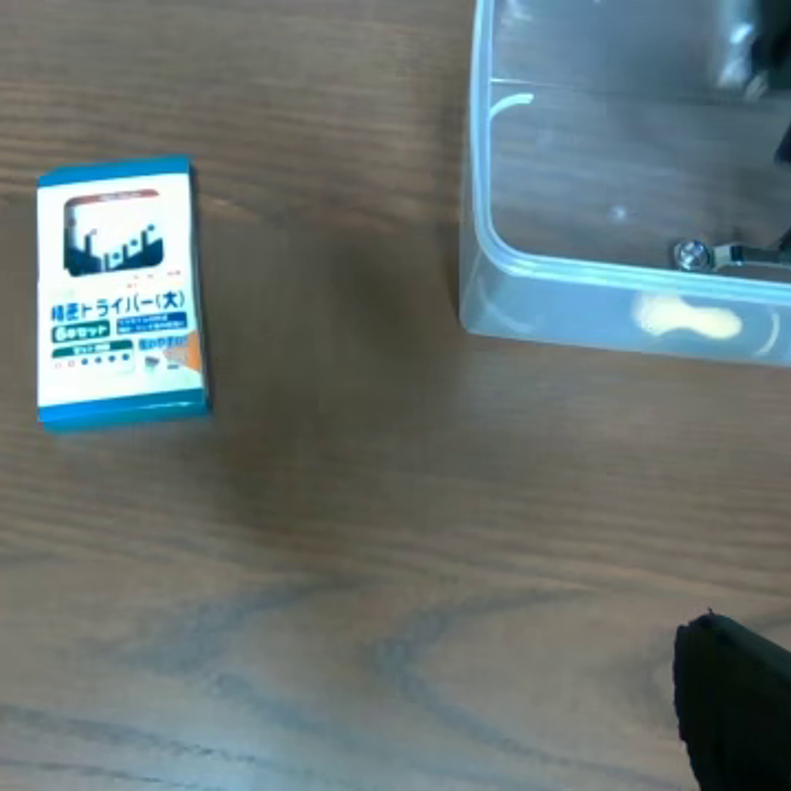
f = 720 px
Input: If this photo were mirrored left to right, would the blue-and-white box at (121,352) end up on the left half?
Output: No.
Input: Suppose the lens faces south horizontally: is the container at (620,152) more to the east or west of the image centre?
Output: West.
